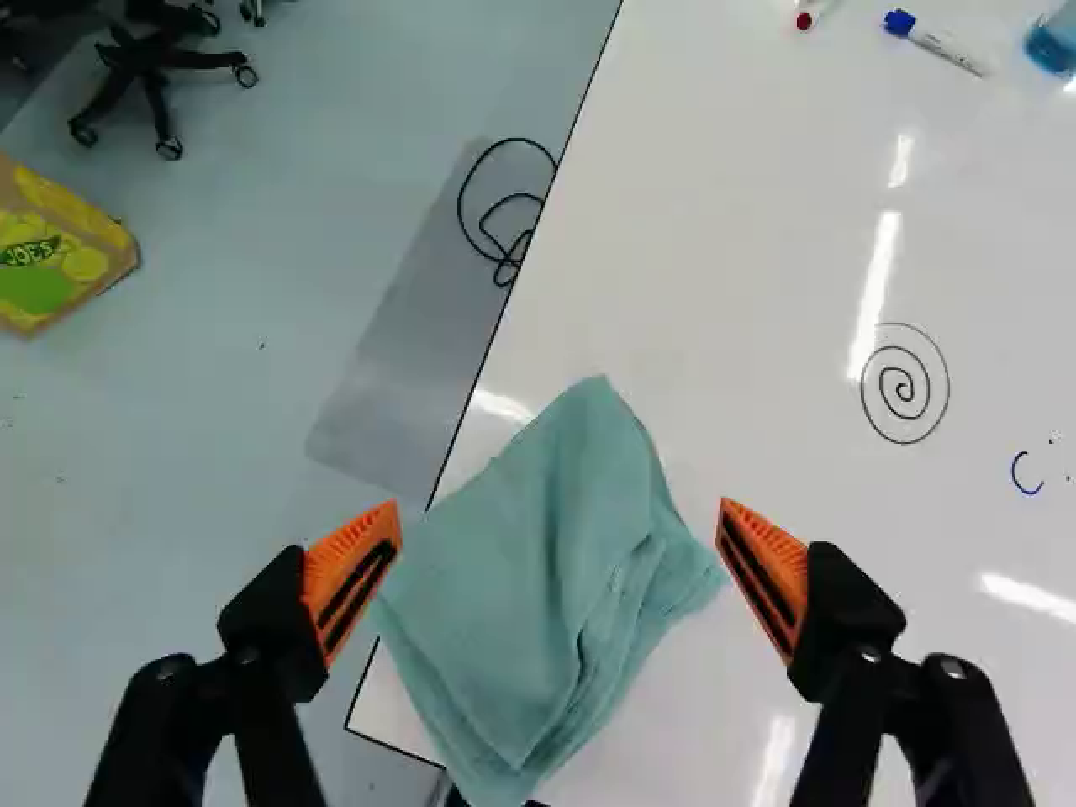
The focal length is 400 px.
The segment joining the green towel at (525, 604) and the drawn spiral at (905, 370) has a length of 0.350 metres.
The width across the drawn spiral at (905, 370) works out to 0.075 metres.
Looking at the drawn spiral at (905, 370) and the blue-capped marker at (954, 58), what sits nearer the lens is the drawn spiral.
